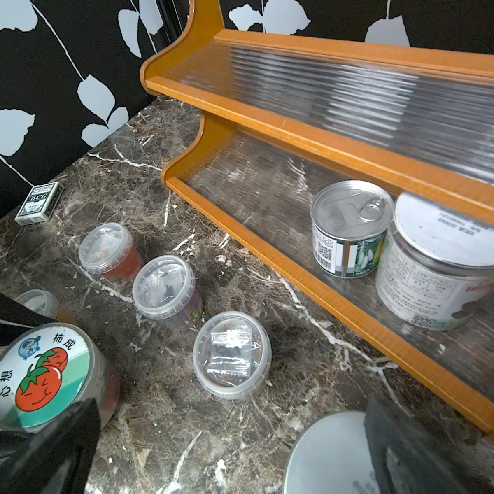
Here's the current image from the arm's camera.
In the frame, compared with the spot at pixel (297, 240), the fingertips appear lower.
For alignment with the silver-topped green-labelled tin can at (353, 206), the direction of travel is right.
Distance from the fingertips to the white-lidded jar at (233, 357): 15.0 centimeters.
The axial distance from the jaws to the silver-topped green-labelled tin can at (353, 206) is 20.1 centimeters.
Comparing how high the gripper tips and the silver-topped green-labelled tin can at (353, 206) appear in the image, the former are lower.
